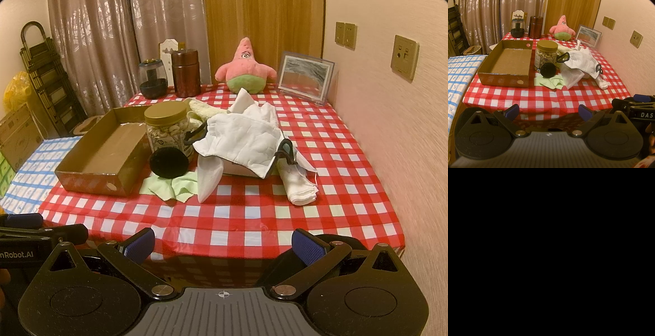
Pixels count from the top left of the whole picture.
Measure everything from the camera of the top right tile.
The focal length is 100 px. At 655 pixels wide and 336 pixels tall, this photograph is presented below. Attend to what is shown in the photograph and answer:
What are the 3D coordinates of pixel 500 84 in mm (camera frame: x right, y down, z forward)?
(-193, 13, 350)

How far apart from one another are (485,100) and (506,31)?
1.698 m

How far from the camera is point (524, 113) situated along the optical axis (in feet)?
1.016

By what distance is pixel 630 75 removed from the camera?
1.420 feet

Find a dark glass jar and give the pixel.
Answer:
(517, 27)

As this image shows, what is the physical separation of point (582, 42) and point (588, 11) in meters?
0.349

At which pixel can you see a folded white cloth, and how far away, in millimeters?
[602,82], 421 millimeters

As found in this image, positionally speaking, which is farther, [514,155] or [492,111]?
[492,111]

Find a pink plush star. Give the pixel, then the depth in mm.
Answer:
(562, 29), 709 mm

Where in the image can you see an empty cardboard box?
(508, 64)

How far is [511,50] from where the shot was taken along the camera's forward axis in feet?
1.843

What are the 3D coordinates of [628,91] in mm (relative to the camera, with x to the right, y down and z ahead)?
(491, 58, 447)

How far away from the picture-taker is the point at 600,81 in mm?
424

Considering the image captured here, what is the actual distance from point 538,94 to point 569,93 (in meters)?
0.122

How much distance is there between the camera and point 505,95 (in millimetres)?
331

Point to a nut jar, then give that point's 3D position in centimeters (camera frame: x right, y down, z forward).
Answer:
(547, 54), at (-0.9, -11.4, 39.0)

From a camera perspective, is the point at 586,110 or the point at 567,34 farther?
the point at 567,34

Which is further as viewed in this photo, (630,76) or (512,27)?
(512,27)

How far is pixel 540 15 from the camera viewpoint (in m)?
1.382

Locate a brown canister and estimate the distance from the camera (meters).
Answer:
(535,27), 0.682 meters

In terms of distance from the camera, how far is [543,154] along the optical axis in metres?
0.041

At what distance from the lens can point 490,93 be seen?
0.321 m

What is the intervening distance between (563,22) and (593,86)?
2.086 ft
